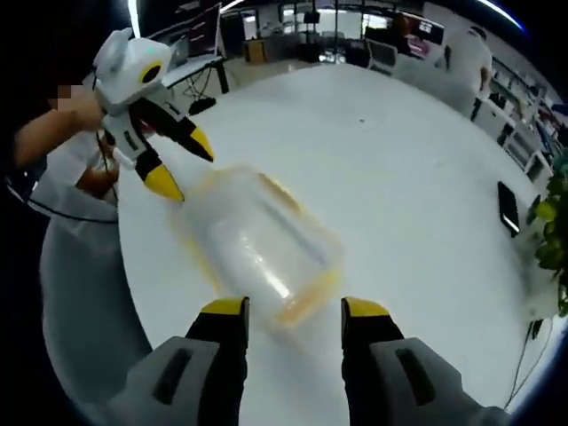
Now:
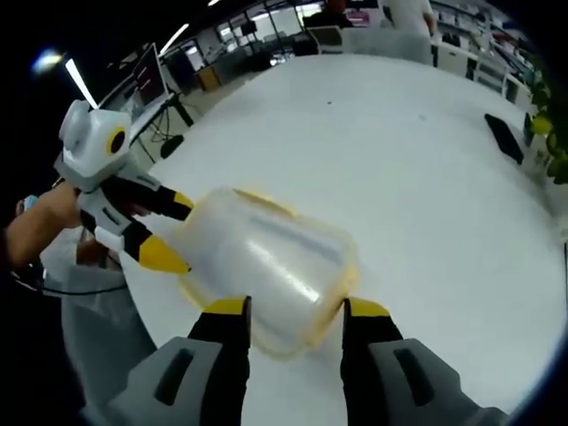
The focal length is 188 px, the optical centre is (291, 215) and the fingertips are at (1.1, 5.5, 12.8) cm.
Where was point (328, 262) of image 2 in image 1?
[317, 260]
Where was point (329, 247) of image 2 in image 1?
[321, 250]
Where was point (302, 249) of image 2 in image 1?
[298, 242]
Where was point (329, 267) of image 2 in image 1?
[314, 266]
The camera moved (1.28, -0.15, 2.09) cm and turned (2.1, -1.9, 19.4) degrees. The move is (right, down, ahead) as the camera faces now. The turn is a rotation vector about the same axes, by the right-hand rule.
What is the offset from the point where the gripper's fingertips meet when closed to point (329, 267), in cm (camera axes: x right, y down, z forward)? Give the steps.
Same point in image 1: (314, 266)
Lens distortion: small
Without the rotation = (314, 266) rotated by (-2.1, 1.9, -19.4) degrees = (338, 262)
Shift in x = 338 - 329 = 9 px, too small to triangulate
Estimated depth ~ 18.1 cm
Right of the camera ~ 3.8 cm
Down from the camera ~ 5.2 cm
Offset = (right, down, depth) - fingertips = (3.8, 5.2, 18.1) - (1.1, 5.5, 12.8) = (2.7, -0.3, 5.3) cm
Between the fingers? no
